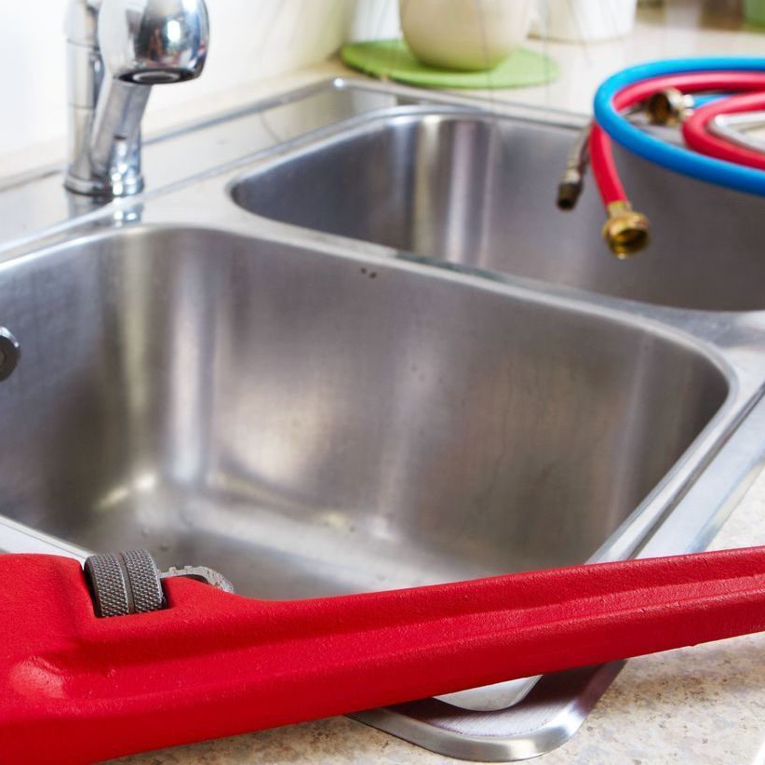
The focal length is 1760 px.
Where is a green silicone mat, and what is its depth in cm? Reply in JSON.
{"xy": [436, 78], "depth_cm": 152.0}
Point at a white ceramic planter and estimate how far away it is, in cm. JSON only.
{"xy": [465, 13], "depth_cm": 150.3}
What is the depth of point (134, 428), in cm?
122.3
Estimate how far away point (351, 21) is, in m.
1.68
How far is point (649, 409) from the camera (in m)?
1.05
